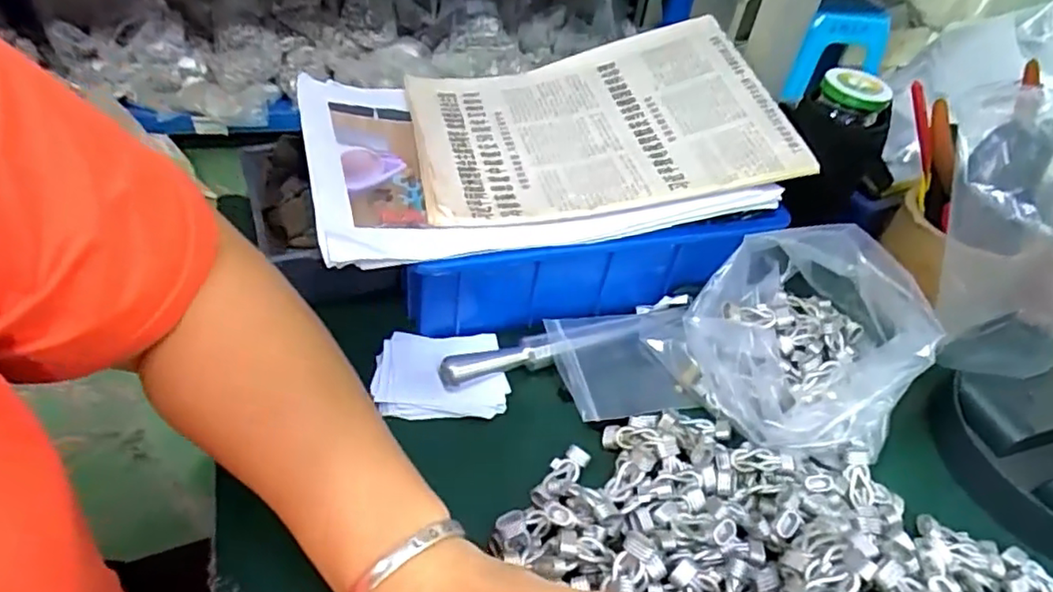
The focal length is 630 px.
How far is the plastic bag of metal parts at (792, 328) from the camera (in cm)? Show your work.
Endpoints: (711, 278), (882, 448)
True size ≈ 15.7 cm
Size in the image = sqrt((882 - 711)^2 + (448 - 278)^2) = 241 px
Distance = focal length * true size / size in the image = 630 * 15.7 / 241 = 41.0 cm
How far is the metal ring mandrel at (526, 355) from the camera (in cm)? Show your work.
Endpoints: (439, 375), (638, 324)
True size ≈ 14.3 cm
Size in the image = sqrt((638 - 439)^2 + (375 - 324)^2) = 205 px
Distance = focal length * true size / size in the image = 630 * 14.3 / 205 = 43.9 cm
